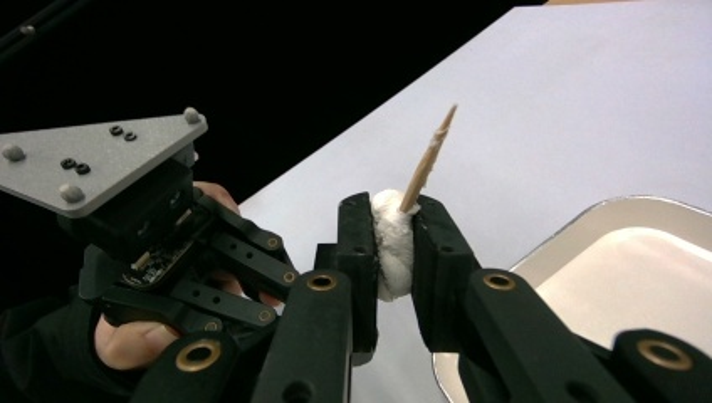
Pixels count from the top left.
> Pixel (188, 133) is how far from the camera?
The camera is separated from pixel (188, 133) by 5.6 in.
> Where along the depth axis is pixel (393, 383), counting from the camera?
In camera coordinates, pixel (393, 383) has a depth of 8.1 in.
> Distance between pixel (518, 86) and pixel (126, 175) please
In the real scene, pixel (518, 86) and pixel (126, 175) are separated by 14.0 in, point to point.
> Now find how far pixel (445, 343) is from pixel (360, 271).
The actual distance between pixel (360, 271) and pixel (445, 343) is close to 1.0 in.
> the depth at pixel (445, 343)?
From the lens, pixel (445, 343) is about 3.2 in away.
